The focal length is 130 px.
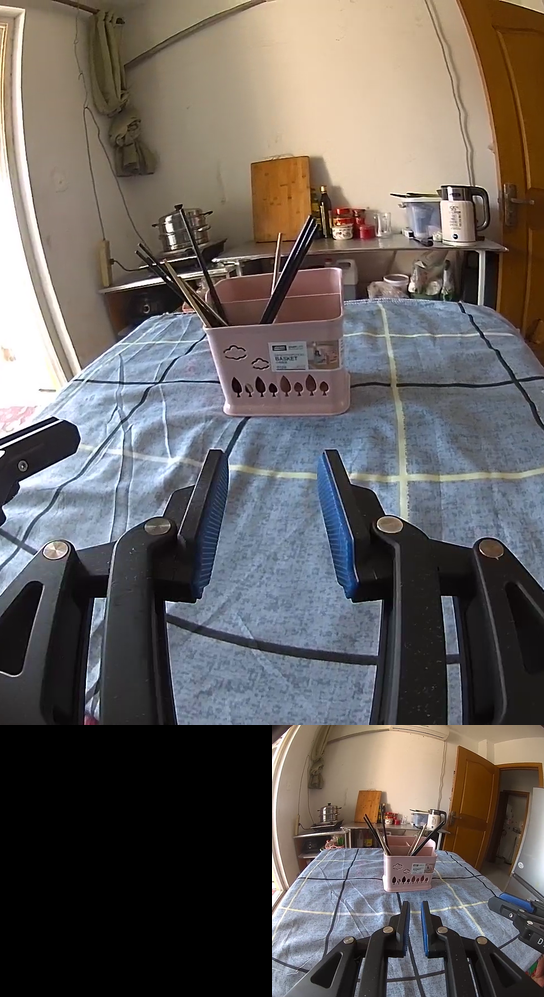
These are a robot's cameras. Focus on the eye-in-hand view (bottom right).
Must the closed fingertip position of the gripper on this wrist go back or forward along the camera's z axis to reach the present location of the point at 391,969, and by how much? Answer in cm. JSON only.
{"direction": "forward", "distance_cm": 2.7}

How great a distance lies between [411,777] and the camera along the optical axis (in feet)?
4.917

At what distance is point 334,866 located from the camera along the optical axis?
18.07 inches

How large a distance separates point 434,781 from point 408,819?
0.690 metres

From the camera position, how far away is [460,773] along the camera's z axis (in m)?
1.238

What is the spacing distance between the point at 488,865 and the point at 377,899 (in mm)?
3060

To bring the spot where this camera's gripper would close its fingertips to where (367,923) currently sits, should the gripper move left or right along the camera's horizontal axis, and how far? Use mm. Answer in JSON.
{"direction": "left", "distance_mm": 99}

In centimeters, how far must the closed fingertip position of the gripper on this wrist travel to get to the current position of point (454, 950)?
7.4

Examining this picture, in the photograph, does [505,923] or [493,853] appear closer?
[505,923]

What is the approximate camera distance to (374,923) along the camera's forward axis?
0.246 m

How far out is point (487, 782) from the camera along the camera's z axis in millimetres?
1306

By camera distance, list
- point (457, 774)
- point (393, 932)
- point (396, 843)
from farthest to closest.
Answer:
point (457, 774)
point (396, 843)
point (393, 932)

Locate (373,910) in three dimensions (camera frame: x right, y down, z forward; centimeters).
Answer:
(-8.3, 11.5, 28.2)

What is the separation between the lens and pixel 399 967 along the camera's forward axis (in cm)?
16.0

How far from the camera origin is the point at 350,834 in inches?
49.03

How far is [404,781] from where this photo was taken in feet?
4.956

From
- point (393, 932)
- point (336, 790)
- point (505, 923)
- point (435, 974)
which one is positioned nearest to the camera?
point (393, 932)

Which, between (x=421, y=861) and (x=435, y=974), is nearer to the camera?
(x=435, y=974)

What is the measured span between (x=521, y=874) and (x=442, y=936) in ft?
3.513

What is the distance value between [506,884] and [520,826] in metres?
2.208

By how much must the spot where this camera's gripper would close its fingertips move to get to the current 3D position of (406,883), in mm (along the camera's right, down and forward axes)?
(-13, 19, 240)

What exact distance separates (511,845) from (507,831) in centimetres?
50.9

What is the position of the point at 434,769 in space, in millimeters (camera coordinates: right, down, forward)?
(353, -1334, 1486)

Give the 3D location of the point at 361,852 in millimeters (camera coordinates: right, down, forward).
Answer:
(-232, -47, 615)

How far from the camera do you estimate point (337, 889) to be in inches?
13.08

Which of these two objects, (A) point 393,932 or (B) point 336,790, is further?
(B) point 336,790

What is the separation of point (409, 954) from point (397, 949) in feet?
0.548
